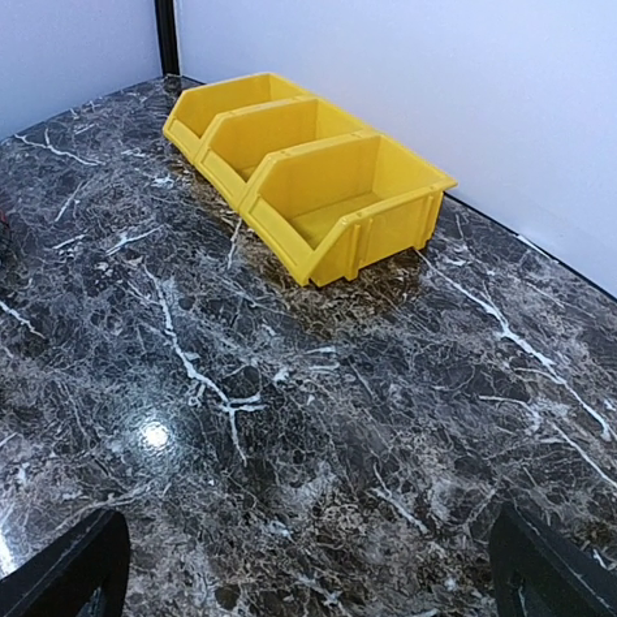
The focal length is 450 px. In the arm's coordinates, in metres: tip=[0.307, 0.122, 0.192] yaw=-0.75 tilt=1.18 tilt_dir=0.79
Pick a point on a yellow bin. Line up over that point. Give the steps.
Yellow bin: at (336, 195)
Where the gripper would land: (290, 605)
Gap right in the picture: about 0.040 m
Gap up in the picture: about 0.398 m
Picture right, in the arm's axes = (cos(yaw), sin(yaw)) = (cos(-0.75), sin(-0.75)) = (0.732, -0.682)
Picture up, in the arm's axes = (-sin(yaw), cos(yaw)) = (0.682, 0.732)
Move = gap right * picture right + gap up * picture up = 0.040 * (0.732, -0.682) + 0.398 * (0.682, 0.732) = (0.301, 0.264) m
New position = tip + move = (0.307, 0.122) + (0.301, 0.264) = (0.608, 0.386) m
Distance to move = sqrt(0.301^2 + 0.264^2) = 0.400 m
Already lined up (within 0.02 m)? 0.400 >= 0.02, so no
